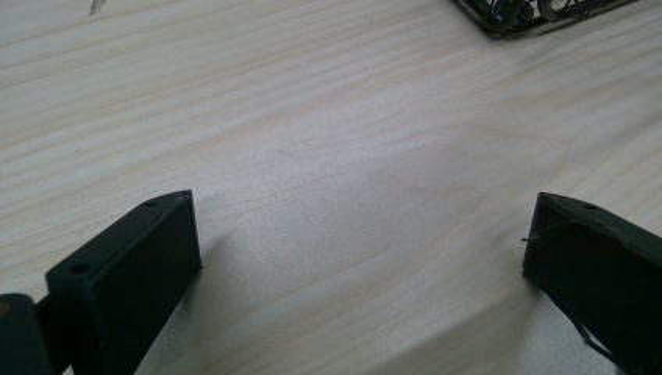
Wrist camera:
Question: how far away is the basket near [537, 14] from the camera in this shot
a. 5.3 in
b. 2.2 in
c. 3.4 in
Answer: a.

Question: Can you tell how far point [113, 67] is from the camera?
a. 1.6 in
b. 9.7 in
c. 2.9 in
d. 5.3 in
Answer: d.

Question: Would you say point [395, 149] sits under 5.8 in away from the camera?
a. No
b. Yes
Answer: b.

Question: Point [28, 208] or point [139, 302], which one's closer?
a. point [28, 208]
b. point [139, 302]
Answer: b.

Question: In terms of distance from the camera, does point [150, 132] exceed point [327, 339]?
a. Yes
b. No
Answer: a.

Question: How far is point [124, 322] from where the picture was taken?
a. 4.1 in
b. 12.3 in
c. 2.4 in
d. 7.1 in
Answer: c.

